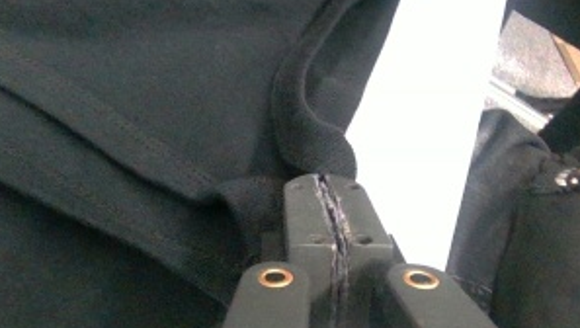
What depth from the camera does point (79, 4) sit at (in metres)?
0.171

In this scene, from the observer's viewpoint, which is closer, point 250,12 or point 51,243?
point 51,243

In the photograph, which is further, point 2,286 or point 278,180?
point 278,180

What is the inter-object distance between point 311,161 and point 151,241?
2.61 inches

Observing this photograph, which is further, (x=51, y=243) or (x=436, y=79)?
(x=436, y=79)

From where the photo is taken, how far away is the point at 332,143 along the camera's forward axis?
0.167 metres

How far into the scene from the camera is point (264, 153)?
0.172 m

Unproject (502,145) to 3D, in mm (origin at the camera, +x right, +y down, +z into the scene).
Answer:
(174, -15, 350)

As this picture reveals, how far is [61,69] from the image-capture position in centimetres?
16.1

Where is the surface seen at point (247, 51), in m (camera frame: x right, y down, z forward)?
(-0.020, -0.051, 0.193)

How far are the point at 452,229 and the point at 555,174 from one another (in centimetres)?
12.4

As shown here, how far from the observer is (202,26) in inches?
7.55

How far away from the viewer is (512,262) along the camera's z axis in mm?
251

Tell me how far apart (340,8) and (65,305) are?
0.178 metres

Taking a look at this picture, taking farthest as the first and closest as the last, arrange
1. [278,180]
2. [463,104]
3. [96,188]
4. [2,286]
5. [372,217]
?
[463,104] > [278,180] > [96,188] > [2,286] > [372,217]

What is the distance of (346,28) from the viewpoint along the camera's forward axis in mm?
224

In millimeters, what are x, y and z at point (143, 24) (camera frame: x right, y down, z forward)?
(-62, -59, 181)

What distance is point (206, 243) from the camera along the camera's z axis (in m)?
0.138

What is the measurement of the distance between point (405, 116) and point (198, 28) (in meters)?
0.106

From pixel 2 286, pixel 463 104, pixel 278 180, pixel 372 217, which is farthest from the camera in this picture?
pixel 463 104

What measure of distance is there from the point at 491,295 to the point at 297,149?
0.177 metres

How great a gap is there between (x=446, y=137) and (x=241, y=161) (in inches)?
4.23

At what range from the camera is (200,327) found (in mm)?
129
